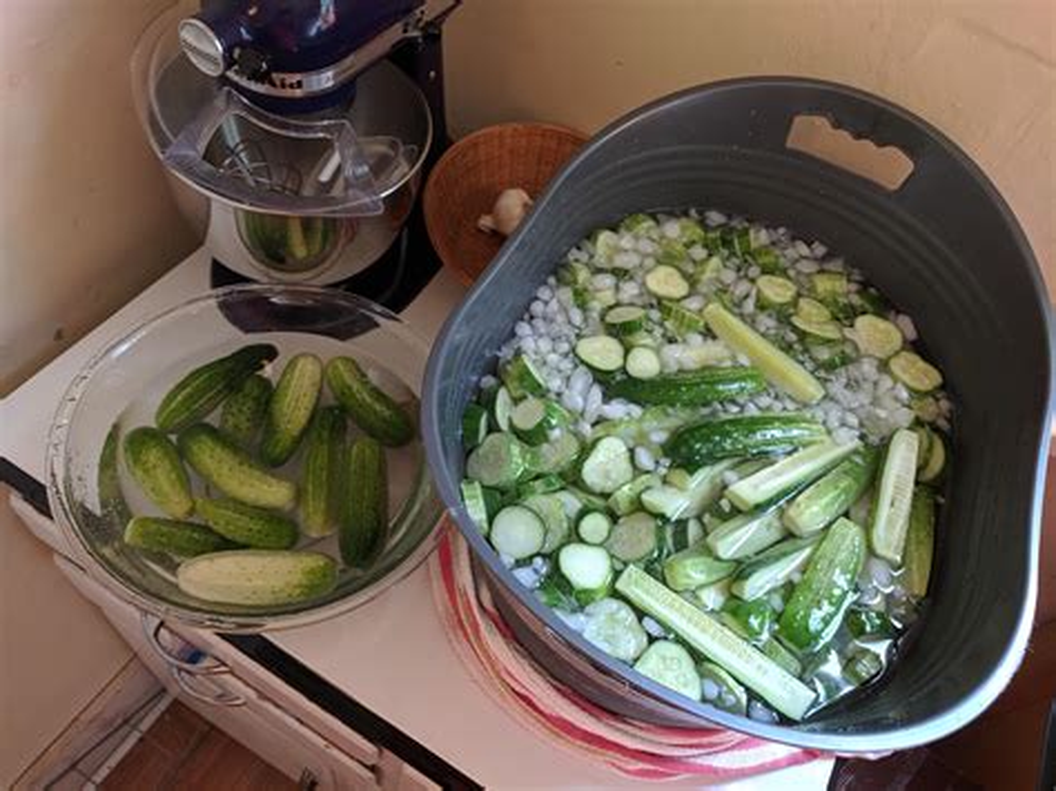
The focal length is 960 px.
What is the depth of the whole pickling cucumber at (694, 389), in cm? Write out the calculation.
Opposite edges: (610, 397), (763, 379)
Physical size ~ 13.3 cm
Apparent size = sqrt((763 - 610)**2 + (397 - 379)**2) = 154 px
Distance = focal length * physical size / apparent size = 960 * 13.3 / 154 = 82.9 cm
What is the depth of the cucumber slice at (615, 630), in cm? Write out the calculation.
Opposite edges: (586, 608), (644, 651)
Physical size ~ 5.4 cm
Apparent size = sqrt((644 - 586)**2 + (651 - 608)**2) = 72 px
Distance = focal length * physical size / apparent size = 960 * 5.4 / 72 = 72.0 cm
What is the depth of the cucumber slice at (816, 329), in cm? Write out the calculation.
Opposite edges: (792, 324), (843, 332)
Physical size ~ 4.8 cm
Apparent size = sqrt((843 - 792)**2 + (332 - 324)**2) = 52 px
Distance = focal length * physical size / apparent size = 960 * 4.8 / 52 = 88.6 cm
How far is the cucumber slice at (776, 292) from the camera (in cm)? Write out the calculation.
Opposite edges: (756, 289), (797, 289)
Physical size ~ 3.9 cm
Apparent size = 797 - 756 = 41 px
Distance = focal length * physical size / apparent size = 960 * 3.9 / 41 = 91.3 cm
